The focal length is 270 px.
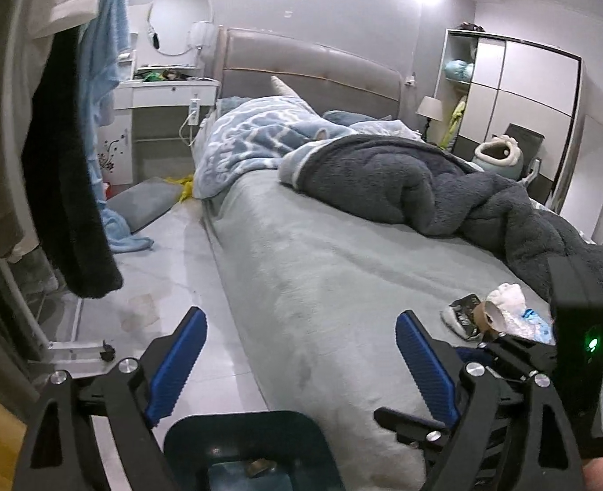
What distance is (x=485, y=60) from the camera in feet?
5.31

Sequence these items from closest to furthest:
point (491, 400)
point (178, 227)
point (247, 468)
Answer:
1. point (491, 400)
2. point (247, 468)
3. point (178, 227)

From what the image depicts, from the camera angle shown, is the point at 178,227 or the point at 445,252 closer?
the point at 445,252

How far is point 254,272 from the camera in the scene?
20.14 inches

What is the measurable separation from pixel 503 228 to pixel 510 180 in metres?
0.12

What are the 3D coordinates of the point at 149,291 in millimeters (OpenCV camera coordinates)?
(-524, 161, 815)

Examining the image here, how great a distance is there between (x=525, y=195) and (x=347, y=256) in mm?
443

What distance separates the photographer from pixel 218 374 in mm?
630

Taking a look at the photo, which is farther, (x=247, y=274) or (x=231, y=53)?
(x=231, y=53)

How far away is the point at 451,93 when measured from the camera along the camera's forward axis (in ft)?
7.27

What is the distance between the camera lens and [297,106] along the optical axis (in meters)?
1.11

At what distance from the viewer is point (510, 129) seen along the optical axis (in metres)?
1.57

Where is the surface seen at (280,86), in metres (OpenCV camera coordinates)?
(-0.111, -0.855, 1.279)

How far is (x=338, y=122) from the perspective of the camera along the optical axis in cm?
164.5

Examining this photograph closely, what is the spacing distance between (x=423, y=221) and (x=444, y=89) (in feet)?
8.52

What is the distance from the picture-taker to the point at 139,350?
2.034 feet

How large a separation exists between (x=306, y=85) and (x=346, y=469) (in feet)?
6.15

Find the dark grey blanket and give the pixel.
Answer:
(412, 180)
